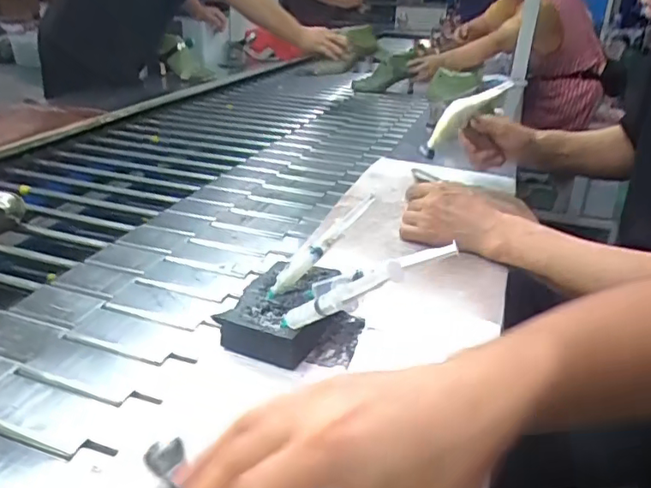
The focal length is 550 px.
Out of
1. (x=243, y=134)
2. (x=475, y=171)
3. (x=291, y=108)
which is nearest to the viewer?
(x=475, y=171)

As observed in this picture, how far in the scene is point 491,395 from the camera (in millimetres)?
259

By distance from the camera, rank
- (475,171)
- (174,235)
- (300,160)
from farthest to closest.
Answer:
(300,160)
(475,171)
(174,235)

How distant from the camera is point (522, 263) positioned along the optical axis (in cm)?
65.2

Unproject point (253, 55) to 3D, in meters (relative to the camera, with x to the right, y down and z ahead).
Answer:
(-0.317, -0.836, 2.417)

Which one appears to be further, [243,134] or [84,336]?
[243,134]

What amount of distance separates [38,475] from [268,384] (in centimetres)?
19.4

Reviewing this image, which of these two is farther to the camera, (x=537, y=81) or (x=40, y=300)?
(x=537, y=81)

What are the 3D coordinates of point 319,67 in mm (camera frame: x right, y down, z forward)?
(-17, -532, 1645)

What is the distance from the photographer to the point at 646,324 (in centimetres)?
33.4

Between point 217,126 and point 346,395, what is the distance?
4.236 ft

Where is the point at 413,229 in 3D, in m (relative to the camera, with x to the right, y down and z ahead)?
(0.115, -0.018, 0.716)

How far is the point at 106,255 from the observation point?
2.554 ft

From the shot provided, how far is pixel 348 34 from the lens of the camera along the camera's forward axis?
166.1 centimetres

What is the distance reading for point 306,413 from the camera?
26.2 cm

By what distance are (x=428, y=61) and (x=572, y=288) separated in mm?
1377

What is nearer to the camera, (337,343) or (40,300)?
(337,343)

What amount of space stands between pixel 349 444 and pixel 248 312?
0.890ft

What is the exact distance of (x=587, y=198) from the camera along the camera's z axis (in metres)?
2.257

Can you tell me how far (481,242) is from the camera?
2.195 feet

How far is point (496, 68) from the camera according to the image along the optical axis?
2344 mm

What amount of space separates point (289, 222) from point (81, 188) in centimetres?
41.1

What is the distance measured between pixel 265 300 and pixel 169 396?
13.0 cm
